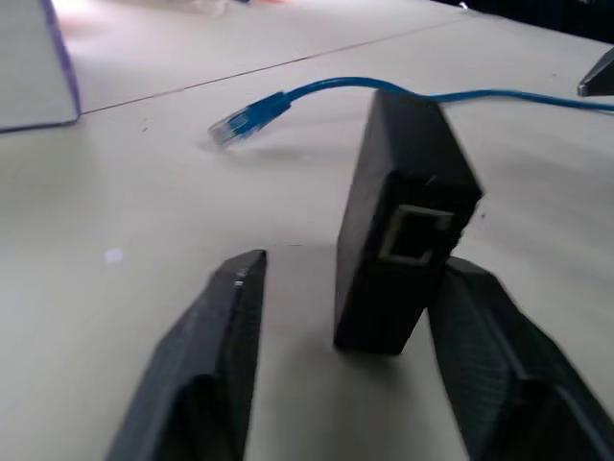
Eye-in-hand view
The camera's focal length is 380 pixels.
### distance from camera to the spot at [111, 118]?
approximately 19.2 centimeters

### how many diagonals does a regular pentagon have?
five

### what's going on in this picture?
a dark rectangular block stands between two black gripper fingers, with a blue cable with a clear plug lying behind it.

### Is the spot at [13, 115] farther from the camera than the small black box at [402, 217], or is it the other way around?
the spot at [13, 115]

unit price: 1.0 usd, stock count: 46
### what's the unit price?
1.0 usd

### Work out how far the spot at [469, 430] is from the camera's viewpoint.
approximately 7.0 centimeters

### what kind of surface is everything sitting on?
a pale, whitish flat surface

